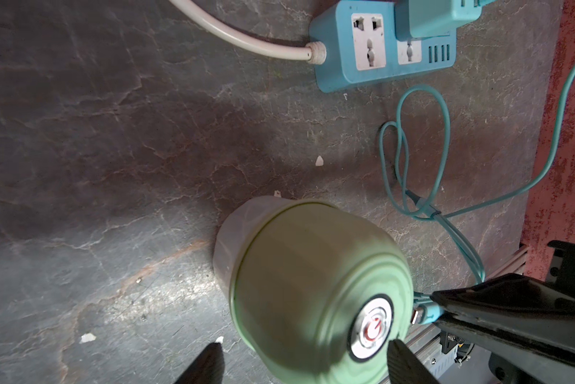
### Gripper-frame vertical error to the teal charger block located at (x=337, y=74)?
Up by 0.094 meters

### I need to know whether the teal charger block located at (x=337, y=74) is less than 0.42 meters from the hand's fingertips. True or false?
True

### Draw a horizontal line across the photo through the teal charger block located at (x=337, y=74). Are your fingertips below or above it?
Below

